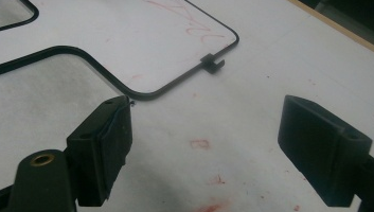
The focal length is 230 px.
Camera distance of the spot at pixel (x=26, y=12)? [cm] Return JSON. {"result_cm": 20.1}
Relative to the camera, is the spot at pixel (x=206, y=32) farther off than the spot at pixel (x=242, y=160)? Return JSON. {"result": true}
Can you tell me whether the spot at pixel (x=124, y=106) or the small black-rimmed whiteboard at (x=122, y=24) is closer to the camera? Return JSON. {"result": "spot at pixel (x=124, y=106)"}
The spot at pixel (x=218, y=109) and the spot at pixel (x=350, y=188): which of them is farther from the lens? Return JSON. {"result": "spot at pixel (x=218, y=109)"}
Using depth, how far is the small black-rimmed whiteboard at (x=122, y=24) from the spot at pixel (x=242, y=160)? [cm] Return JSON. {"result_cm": 16.5}
